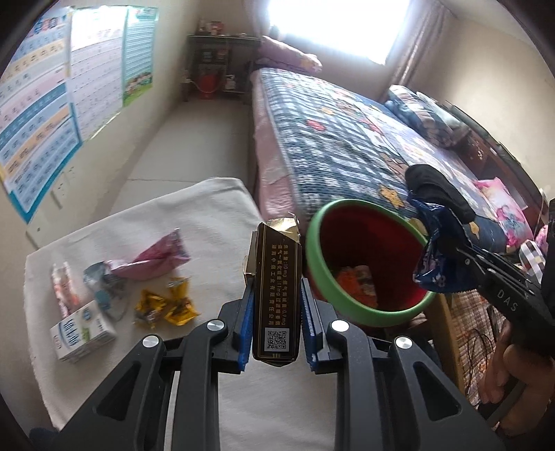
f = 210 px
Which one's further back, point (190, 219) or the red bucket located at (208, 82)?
red bucket located at (208, 82)
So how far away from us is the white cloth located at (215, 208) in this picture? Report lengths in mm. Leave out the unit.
396
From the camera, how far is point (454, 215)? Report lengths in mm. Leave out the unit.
148
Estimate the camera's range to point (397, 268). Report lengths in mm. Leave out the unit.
413
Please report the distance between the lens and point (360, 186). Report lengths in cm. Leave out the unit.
48.0
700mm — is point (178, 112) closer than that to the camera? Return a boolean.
false
